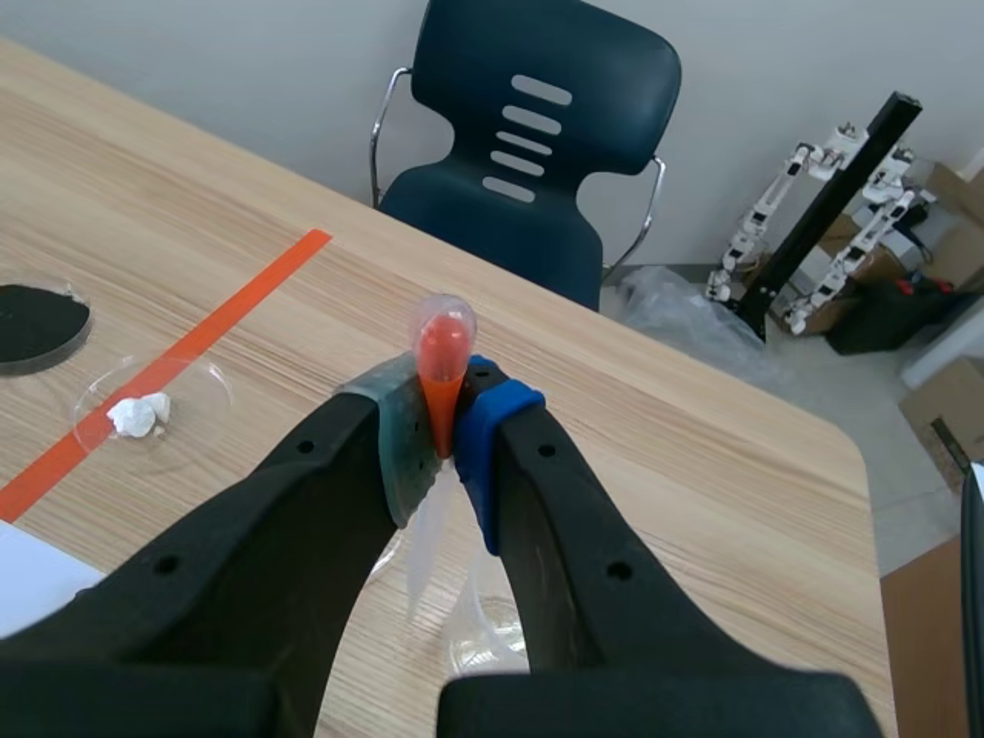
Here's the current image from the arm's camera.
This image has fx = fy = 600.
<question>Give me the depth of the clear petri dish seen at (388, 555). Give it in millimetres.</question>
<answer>approximately 366 mm</answer>
